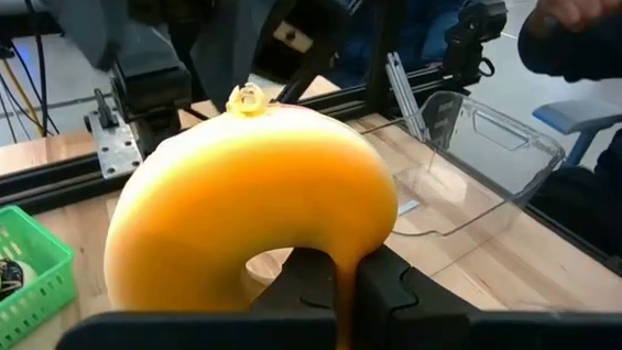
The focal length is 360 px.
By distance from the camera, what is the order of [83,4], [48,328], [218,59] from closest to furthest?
1. [83,4]
2. [218,59]
3. [48,328]

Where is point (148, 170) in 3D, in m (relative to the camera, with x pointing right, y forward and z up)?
(-0.034, 0.074, 0.001)

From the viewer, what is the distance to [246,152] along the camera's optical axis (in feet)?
0.23

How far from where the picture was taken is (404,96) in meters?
0.59

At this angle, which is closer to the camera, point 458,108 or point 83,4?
point 83,4

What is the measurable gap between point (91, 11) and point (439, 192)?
0.45m

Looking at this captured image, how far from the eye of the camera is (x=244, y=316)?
0.118ft

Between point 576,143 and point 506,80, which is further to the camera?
point 506,80

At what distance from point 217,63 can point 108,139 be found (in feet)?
1.42

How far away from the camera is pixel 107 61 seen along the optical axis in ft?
0.32

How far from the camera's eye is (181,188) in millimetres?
69

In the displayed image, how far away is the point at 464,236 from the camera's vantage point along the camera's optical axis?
419mm

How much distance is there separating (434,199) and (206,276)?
43.0cm

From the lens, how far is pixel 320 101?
0.62 metres

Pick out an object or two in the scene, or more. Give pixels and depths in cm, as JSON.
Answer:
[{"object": "doughnut", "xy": [247, 209], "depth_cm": 7.1}]

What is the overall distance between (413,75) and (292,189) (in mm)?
738

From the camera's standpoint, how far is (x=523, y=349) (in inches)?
1.45

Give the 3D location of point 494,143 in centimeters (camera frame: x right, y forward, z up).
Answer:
(23.4, 45.6, 4.0)
